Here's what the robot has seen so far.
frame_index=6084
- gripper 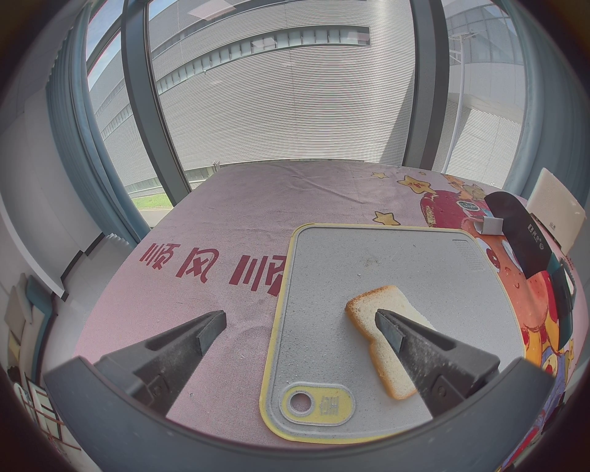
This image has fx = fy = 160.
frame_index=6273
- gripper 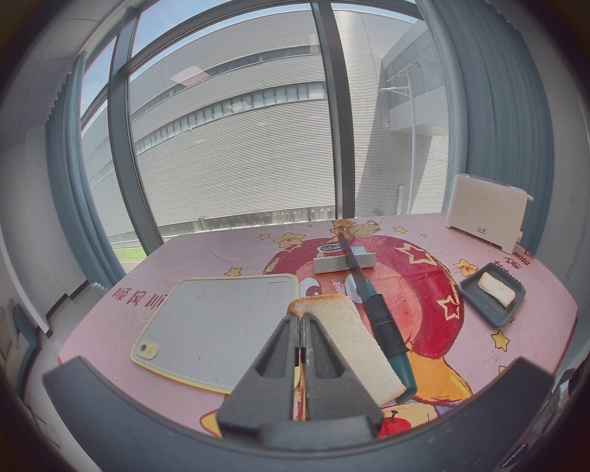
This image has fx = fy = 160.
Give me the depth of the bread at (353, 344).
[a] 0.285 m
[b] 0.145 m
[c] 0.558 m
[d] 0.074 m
d
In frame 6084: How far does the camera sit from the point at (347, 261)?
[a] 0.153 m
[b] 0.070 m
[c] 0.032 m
a
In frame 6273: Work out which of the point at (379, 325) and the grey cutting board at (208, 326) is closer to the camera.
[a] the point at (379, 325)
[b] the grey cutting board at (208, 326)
a
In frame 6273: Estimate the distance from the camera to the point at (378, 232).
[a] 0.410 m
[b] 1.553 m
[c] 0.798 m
a
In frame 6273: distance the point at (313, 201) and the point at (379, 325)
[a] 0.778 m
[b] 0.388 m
a
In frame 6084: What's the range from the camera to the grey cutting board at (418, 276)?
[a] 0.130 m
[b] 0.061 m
a
